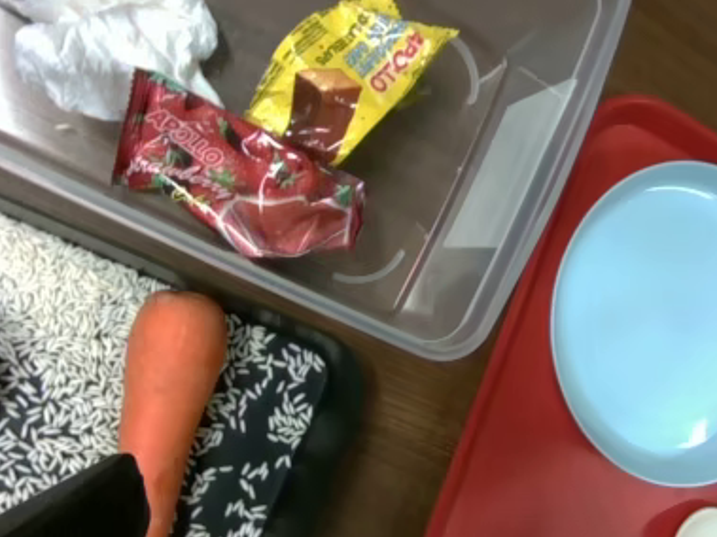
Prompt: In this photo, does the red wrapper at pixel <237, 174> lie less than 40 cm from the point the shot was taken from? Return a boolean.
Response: True

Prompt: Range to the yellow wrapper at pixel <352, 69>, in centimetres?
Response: Approximately 27.7 cm.

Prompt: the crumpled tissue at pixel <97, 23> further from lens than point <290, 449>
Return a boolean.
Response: False

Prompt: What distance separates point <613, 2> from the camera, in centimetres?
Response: Approximately 23.7 cm.

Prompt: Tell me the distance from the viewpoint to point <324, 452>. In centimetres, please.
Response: Approximately 30.5 cm.

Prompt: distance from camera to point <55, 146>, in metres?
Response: Approximately 0.290 m.

